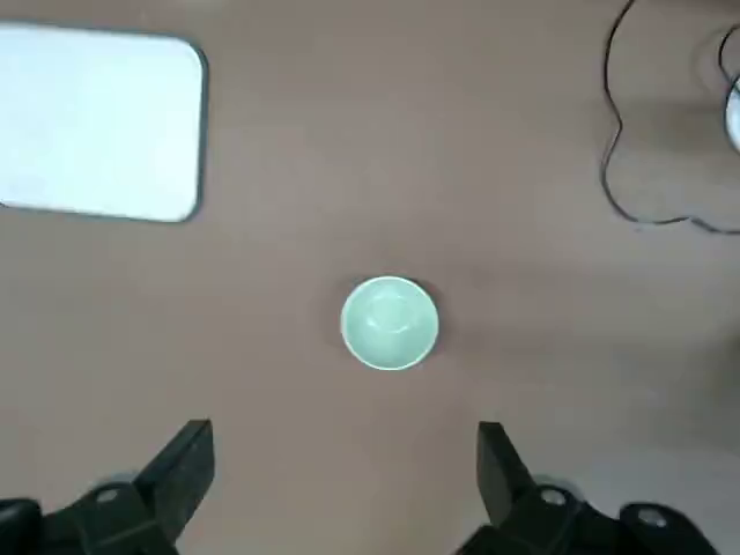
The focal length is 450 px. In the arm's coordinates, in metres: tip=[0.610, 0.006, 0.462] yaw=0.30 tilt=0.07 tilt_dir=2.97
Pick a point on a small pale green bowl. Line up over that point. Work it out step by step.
Small pale green bowl: at (389, 315)
Spot straight below the gripper: (392, 290)
Error right in the picture ~ -0.004 m
Error up in the picture ~ -0.033 m
Picture right, in the arm's axes = (cos(yaw), sin(yaw)) = (cos(0.30), sin(0.30)) = (0.955, 0.296)
Picture up, in the arm's axes = (-sin(yaw), cos(yaw)) = (-0.296, 0.955)
Move = error right * picture right + error up * picture up = -0.004 * (0.955, 0.296) + (-0.033) * (-0.296, 0.955) = (0.006, -0.033) m
Target = tip + move = (0.610, 0.006) + (0.006, -0.033) = (0.616, -0.027) m
Length of the move = sqrt(0.006**2 + (-0.033)**2) = 0.034 m
Lined up before moving (within 0.02 m)? 0.034 >= 0.02, so no
